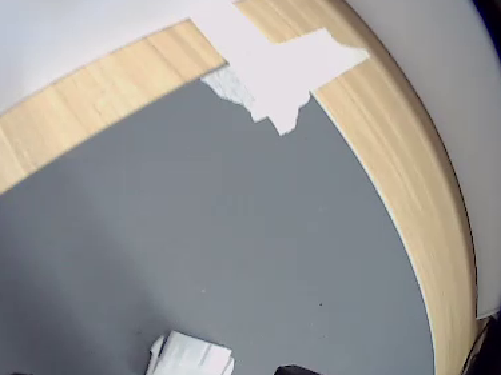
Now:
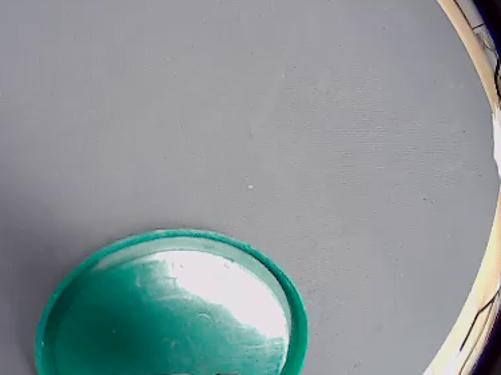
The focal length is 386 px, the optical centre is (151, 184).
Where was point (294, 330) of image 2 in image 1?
out of view
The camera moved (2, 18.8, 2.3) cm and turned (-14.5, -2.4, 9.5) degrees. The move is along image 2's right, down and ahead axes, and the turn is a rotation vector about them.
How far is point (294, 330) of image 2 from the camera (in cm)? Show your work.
Same point in image 1: out of view, so can't triangulate
Estimated depth ~ 10.3 cm
